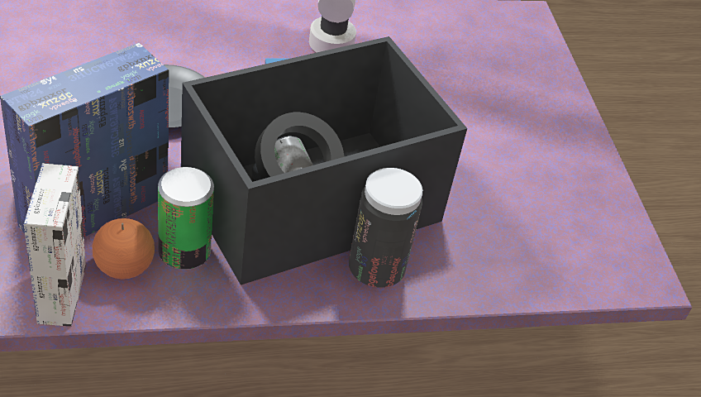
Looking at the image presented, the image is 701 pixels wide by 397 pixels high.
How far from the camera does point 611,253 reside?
4.694 feet

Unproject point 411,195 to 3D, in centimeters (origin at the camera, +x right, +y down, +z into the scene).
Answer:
(7.2, -0.3, 124.5)

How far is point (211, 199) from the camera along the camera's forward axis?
4.109 ft

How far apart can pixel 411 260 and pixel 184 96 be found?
360 mm

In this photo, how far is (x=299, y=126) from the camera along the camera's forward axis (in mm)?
1342

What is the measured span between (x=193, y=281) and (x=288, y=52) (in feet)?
1.61

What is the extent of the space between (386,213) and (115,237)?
1.063ft

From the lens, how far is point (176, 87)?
1.55 meters

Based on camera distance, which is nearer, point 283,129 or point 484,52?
point 283,129

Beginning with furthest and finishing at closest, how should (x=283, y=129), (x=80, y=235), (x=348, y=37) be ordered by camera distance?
1. (x=348, y=37)
2. (x=283, y=129)
3. (x=80, y=235)

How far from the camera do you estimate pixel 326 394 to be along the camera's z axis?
2127 mm

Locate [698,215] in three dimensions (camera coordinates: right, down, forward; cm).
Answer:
(88.0, 4.3, 264.7)

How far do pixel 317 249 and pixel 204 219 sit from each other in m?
0.16

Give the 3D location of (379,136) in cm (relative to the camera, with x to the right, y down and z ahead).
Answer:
(4.1, -8.9, 151.5)

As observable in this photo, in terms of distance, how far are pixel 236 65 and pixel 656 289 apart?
70.2cm

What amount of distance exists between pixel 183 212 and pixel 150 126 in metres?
0.13

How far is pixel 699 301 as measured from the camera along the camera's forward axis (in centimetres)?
243.9

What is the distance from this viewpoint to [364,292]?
52.22 inches

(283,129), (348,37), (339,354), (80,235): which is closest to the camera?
(80,235)

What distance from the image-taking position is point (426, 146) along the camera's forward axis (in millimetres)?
1298

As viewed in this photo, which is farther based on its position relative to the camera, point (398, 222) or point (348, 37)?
point (348, 37)

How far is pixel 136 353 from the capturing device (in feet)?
7.01

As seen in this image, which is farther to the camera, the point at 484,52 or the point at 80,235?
the point at 484,52
